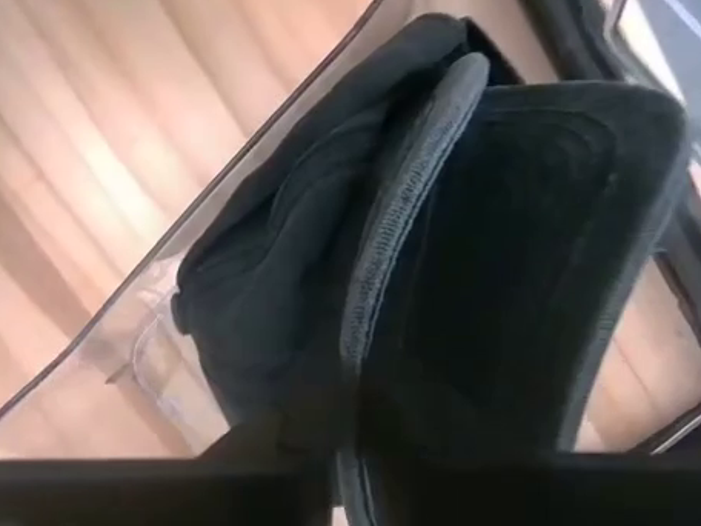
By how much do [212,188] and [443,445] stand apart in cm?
19.8

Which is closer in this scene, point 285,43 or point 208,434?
point 285,43

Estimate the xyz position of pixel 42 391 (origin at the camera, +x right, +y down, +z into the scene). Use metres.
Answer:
(-0.165, 0.069, 0.249)

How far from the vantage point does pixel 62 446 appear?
0.841 feet

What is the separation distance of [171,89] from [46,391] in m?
0.17

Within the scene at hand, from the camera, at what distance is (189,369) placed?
0.825ft

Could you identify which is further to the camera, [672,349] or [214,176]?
[672,349]

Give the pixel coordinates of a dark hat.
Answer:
[428,253]

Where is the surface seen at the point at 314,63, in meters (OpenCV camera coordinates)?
(-0.017, -0.091, 0.227)

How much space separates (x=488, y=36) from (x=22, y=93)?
215 mm

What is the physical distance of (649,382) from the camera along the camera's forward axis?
0.27 metres

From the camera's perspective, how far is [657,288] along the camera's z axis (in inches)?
10.03

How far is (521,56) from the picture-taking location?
8.97 inches

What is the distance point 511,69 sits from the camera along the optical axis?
0.23 metres

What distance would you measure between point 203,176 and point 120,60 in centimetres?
6.4

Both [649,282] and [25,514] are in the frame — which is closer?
[25,514]

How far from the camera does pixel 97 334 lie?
0.24 m

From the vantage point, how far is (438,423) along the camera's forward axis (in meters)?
0.07
